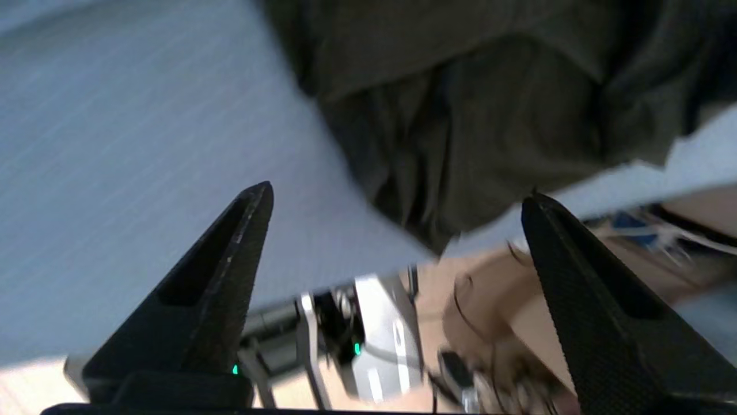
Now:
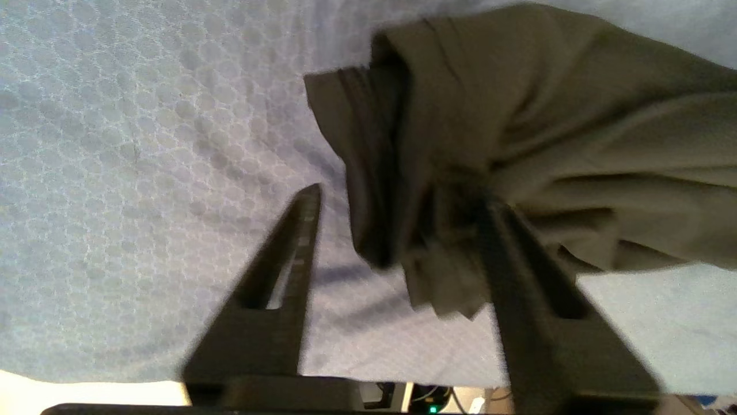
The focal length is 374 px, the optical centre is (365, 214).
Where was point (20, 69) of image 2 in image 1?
out of view
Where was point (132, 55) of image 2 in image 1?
out of view
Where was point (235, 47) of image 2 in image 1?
out of view
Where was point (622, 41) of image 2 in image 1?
out of view
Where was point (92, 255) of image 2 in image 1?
out of view
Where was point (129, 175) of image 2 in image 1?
out of view
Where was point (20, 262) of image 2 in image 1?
out of view
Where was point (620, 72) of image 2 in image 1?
out of view
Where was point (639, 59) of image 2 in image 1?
out of view
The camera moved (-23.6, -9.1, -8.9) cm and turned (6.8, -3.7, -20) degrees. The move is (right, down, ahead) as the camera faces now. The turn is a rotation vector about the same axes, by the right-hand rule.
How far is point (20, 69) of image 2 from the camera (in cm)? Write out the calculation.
In image 1: out of view, so can't triangulate
Depth by eye ≈ 13.0 cm
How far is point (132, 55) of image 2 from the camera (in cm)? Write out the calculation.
In image 1: out of view, so can't triangulate
Depth by eye ≈ 13.2 cm
